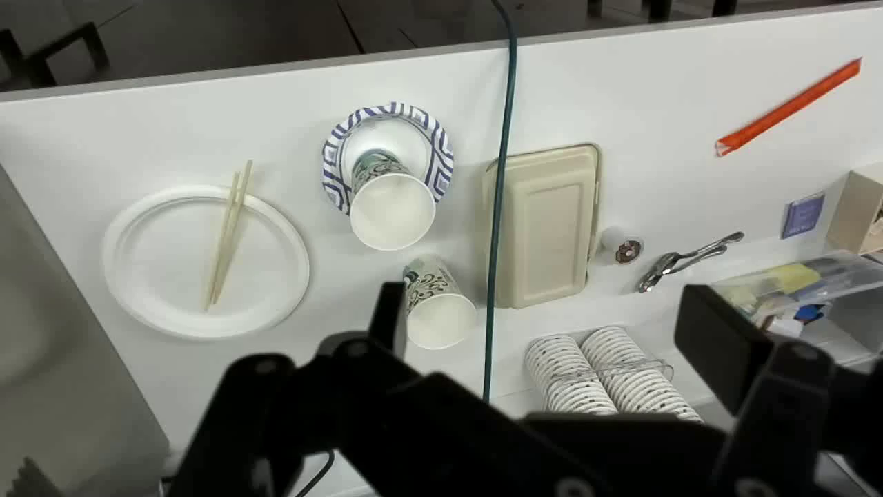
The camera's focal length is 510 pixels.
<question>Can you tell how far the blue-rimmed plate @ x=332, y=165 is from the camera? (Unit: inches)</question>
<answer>22.2 inches</answer>
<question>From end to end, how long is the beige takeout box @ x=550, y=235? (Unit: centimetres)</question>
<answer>20.4 centimetres</answer>
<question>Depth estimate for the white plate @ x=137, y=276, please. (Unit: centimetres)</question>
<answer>60.4 centimetres</answer>
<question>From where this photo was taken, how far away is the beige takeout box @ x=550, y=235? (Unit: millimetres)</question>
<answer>635 millimetres</answer>
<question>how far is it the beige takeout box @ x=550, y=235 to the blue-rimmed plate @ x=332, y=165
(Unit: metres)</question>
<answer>0.277 metres</answer>
